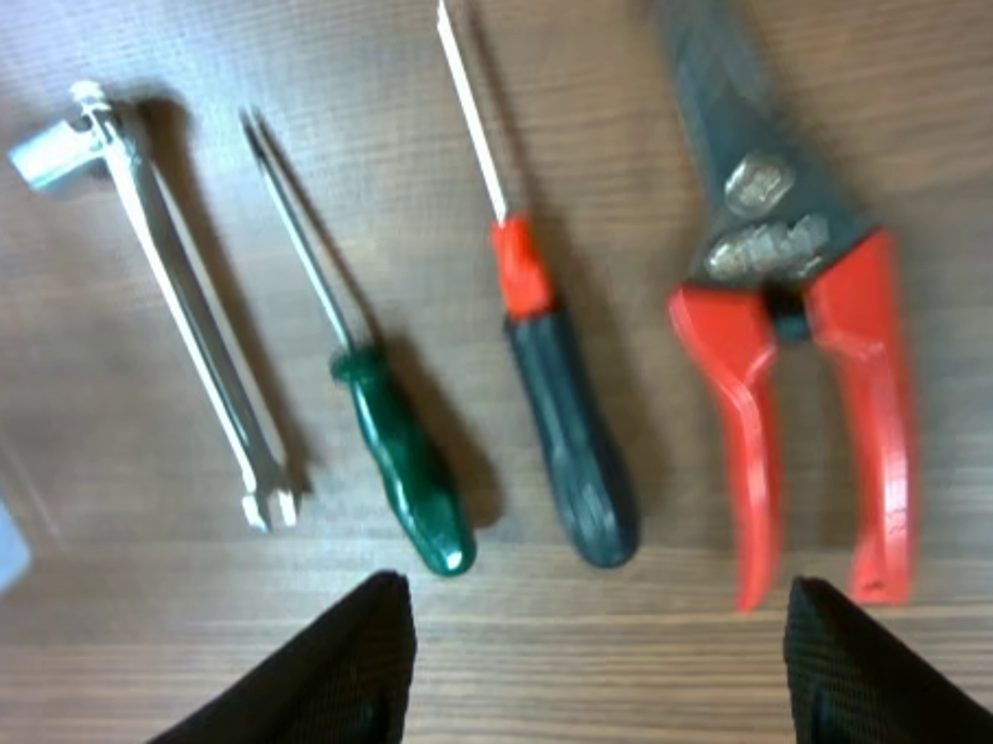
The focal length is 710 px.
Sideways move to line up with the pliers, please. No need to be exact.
right 4 centimetres
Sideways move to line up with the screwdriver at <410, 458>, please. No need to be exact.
left 5 centimetres
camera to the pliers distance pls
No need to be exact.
~16 centimetres
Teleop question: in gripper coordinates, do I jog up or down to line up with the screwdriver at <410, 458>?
down
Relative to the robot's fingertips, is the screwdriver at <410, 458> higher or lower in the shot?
higher
